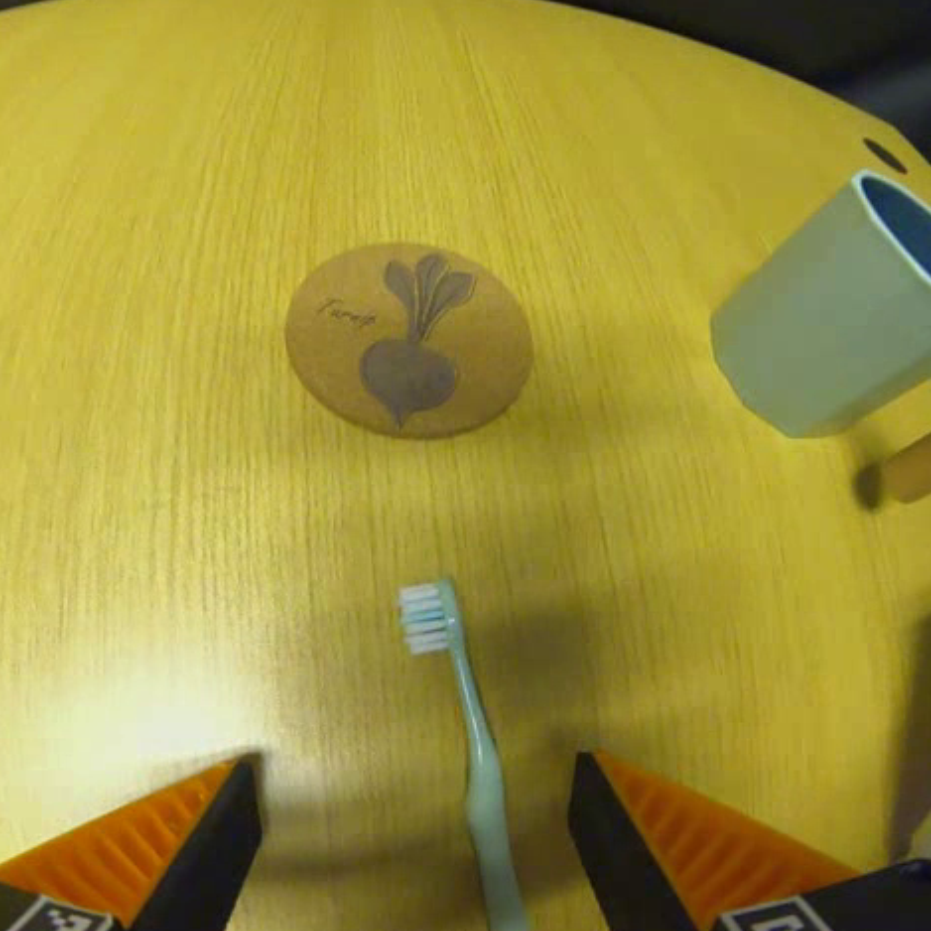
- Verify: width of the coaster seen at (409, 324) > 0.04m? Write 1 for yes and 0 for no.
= 1
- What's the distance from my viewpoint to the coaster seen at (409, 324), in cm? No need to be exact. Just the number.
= 21
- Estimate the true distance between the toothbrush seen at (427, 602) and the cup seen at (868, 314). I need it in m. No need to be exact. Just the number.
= 0.17
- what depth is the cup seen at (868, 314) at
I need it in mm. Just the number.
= 155
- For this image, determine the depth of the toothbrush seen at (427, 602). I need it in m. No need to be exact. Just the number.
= 0.17
